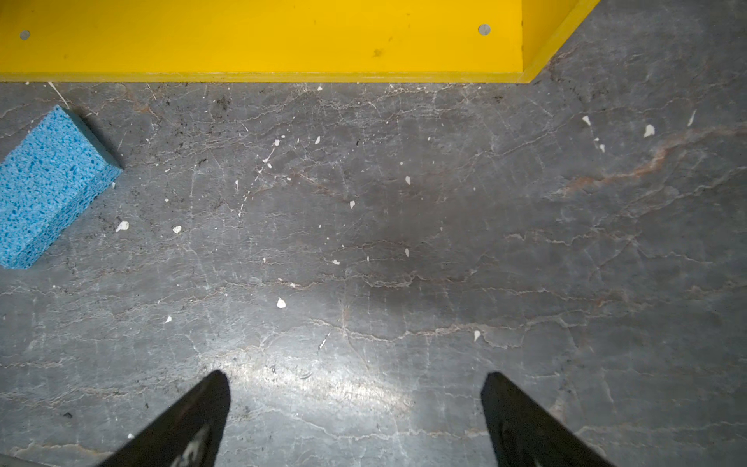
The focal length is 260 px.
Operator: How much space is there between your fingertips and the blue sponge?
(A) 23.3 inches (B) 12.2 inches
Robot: (B) 12.2 inches
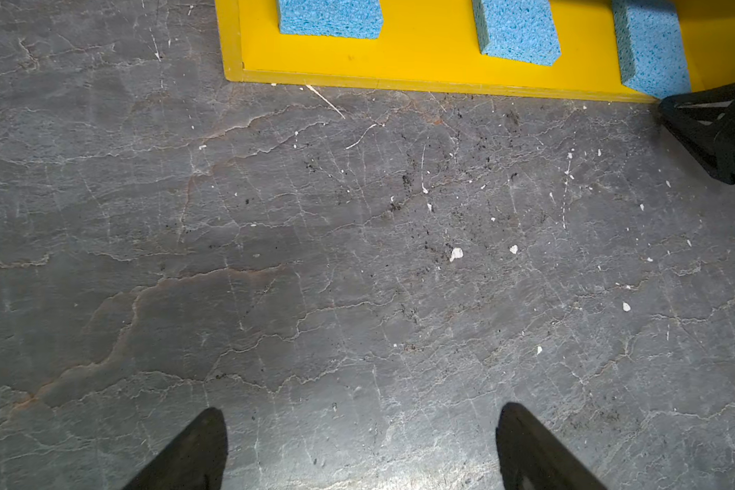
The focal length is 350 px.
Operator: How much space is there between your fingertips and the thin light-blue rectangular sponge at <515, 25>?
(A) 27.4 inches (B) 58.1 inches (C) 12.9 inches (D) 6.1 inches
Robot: (C) 12.9 inches
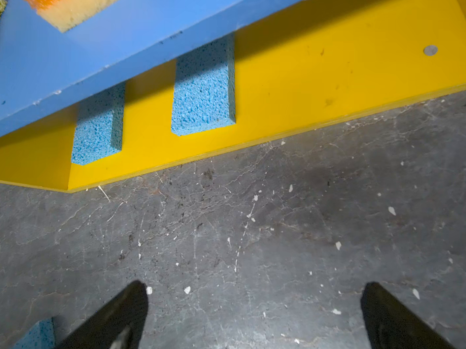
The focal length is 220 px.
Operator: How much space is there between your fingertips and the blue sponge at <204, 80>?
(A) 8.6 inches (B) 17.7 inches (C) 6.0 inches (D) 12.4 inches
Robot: (A) 8.6 inches
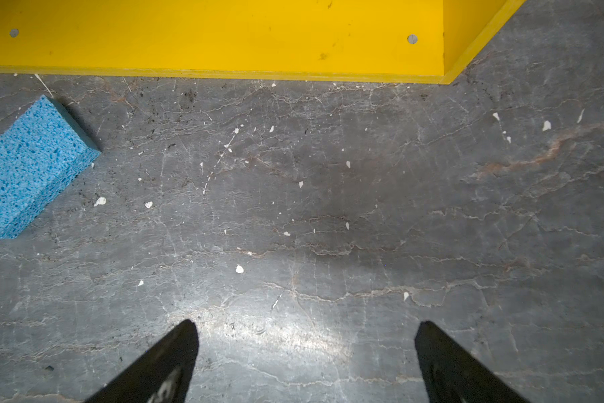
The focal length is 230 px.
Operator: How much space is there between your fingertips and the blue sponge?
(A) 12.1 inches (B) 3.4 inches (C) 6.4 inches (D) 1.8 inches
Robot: (A) 12.1 inches
